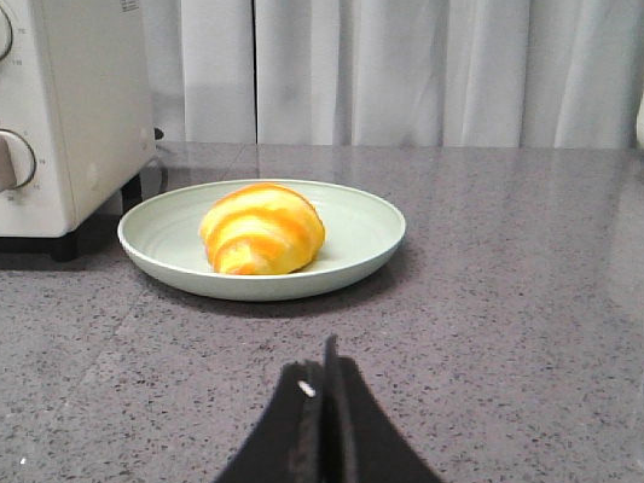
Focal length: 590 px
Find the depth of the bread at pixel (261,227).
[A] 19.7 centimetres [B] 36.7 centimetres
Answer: B
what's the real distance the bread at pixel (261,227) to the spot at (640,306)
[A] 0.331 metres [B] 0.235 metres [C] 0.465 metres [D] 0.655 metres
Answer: B
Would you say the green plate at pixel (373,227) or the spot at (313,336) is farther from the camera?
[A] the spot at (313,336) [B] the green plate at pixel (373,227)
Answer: B
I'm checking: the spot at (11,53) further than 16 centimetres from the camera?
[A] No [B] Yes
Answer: B
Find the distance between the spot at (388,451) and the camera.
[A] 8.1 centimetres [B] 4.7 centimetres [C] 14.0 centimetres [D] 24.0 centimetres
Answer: A
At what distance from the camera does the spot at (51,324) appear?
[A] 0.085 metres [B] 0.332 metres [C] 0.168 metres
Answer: B
